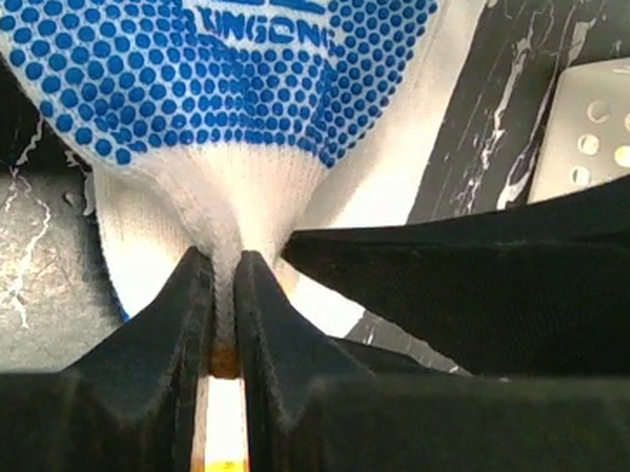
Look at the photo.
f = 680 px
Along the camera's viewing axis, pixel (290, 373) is 82 millimetres out.
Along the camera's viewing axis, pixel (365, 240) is 176 millimetres out.
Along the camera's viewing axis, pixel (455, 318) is 178 millimetres out.
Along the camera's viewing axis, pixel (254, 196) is 161 millimetres out.
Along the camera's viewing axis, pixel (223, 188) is 151 millimetres out.
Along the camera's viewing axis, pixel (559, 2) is 290 millimetres out.
